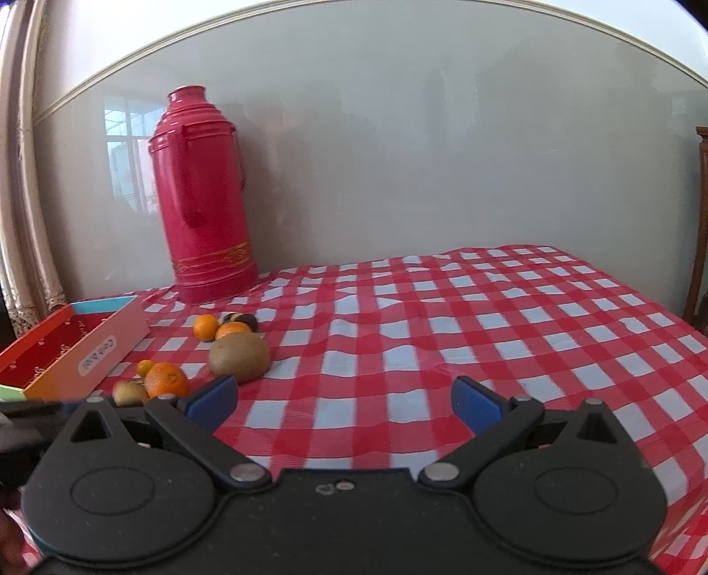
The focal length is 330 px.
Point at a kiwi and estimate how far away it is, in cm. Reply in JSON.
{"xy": [242, 356], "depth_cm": 28.2}
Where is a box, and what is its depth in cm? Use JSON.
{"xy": [67, 354], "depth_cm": 25.1}
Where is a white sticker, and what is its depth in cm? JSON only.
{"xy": [92, 360], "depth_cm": 29.1}
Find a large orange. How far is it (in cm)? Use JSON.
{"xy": [166, 378], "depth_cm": 24.8}
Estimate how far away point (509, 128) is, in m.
0.520
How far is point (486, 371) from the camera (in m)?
0.261
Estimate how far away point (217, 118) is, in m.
0.437
